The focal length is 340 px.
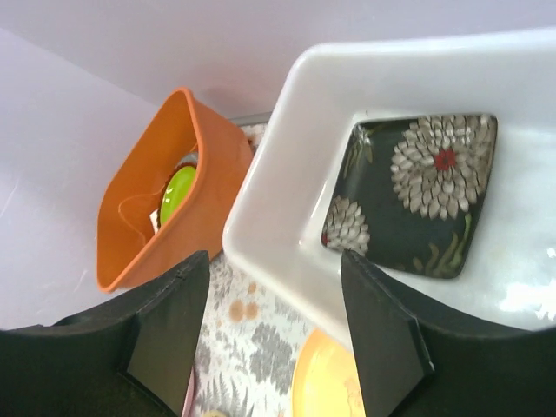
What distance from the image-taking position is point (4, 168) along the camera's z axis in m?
0.69

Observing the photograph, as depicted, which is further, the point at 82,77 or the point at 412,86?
the point at 82,77

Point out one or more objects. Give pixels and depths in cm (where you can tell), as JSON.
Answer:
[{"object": "black square floral plate", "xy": [408, 195], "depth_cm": 42.3}, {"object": "orange tub", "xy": [156, 208]}, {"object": "white plastic bin", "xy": [287, 243], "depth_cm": 52.4}]

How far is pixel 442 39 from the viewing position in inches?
12.65

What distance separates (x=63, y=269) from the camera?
2.562ft

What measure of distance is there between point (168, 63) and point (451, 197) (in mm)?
542

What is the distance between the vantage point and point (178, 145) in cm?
74.5

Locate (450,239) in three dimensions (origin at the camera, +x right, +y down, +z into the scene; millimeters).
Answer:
(186, 29, 368)

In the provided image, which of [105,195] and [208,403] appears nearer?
[208,403]

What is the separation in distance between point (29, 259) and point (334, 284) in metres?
0.68

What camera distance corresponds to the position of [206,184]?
0.51m

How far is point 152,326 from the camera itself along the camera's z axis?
0.277ft

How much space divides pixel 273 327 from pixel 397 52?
418mm

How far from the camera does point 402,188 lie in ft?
1.42

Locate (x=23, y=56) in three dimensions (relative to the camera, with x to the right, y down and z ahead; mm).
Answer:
(-522, -318, 690)

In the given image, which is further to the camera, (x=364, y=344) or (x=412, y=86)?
(x=412, y=86)

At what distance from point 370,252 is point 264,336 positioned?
0.23 metres

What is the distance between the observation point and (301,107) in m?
0.48
